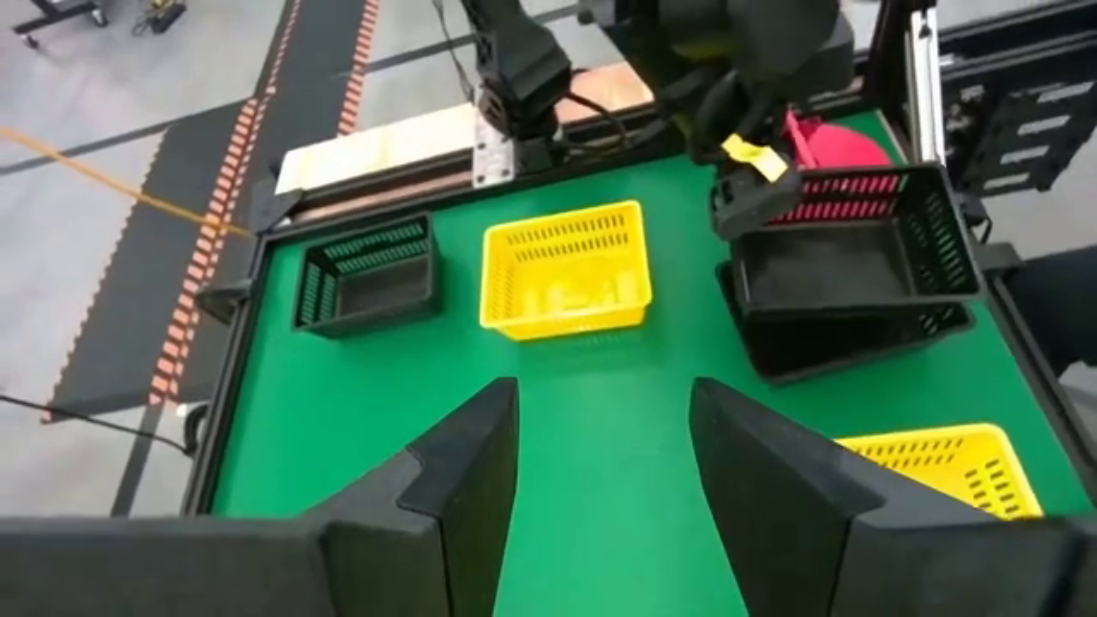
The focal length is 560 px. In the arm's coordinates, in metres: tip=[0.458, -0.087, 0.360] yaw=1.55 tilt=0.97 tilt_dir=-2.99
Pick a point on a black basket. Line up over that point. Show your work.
Black basket: at (849, 232)
Going straight down, the gripper lands at: (685, 612)
Gap right in the image ≈ 0.171 m
Gap up in the image ≈ 0.271 m
Image right, in the arm's axes = (cos(yaw), sin(yaw)) = (cos(1.55), sin(1.55)) = (0.021, 1.000)
Image up, in the arm's axes = (-sin(yaw), cos(yaw)) = (-1.000, 0.021)
Move = gap right × image right + gap up × image up = 0.171 × (0.021, 1.000) + 0.271 × (-1.000, 0.021) = (-0.267, 0.177) m
Goal = tip + move = (0.458, -0.087) + (-0.267, 0.177) = (0.191, 0.090) m
Length of the move = √((-0.267)² + 0.177²) = 0.320 m
Lined up before the move (within 0.02 m)? 0.320 ≥ 0.02, so no
